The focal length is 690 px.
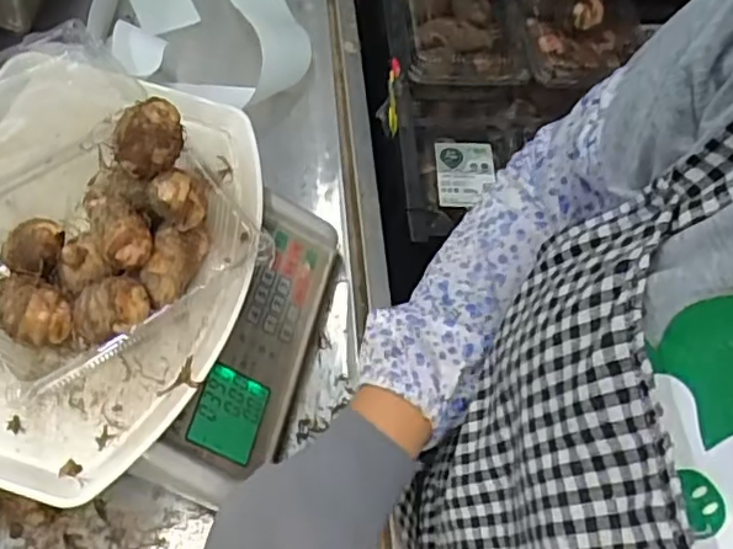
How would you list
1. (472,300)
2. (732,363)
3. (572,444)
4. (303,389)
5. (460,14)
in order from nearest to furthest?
(732,363)
(572,444)
(472,300)
(303,389)
(460,14)

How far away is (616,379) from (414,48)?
1.819ft

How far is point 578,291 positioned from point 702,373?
0.193 feet

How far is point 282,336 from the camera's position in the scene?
53.4cm

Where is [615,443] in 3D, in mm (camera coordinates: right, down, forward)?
(84, 58, 255)

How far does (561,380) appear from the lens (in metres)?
0.278

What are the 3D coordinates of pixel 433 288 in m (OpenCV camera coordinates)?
(0.037, 0.007, 0.411)

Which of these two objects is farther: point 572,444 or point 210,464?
point 210,464

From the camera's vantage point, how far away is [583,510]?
0.266 m

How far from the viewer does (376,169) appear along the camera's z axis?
0.629m

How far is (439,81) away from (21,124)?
41.6 centimetres

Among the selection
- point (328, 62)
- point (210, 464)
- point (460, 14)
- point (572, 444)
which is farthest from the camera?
point (460, 14)

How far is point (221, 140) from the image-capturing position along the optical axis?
1.696 ft

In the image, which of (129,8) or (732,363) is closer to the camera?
(732,363)

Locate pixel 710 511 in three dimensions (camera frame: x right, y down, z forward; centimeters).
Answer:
(10.5, 7.3, 23.4)

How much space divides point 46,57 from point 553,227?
391 millimetres

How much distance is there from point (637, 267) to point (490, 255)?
151 mm

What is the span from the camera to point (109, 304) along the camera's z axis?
39.6 cm

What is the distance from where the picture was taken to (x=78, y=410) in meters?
0.412

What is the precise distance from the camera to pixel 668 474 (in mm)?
234

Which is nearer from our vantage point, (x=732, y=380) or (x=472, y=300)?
(x=732, y=380)

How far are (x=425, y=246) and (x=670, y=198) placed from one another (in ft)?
1.177

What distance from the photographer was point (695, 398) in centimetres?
24.0
